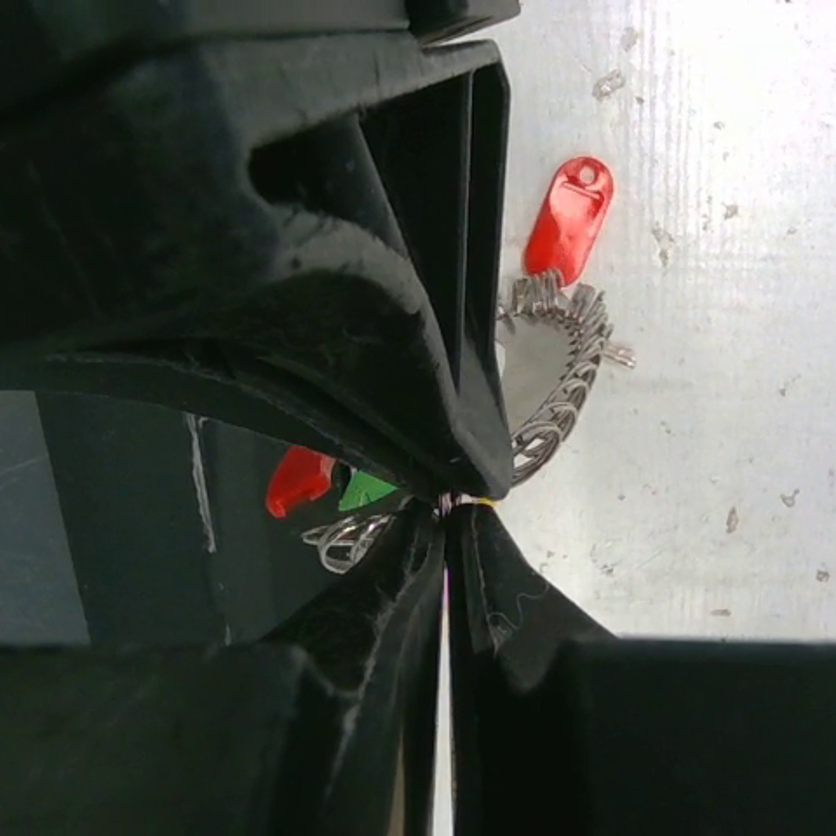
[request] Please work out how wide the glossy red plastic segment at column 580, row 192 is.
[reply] 2.2 cm.
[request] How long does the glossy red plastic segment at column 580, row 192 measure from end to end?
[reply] 4.1 cm.
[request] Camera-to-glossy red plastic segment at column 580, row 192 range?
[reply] 27.8 cm.
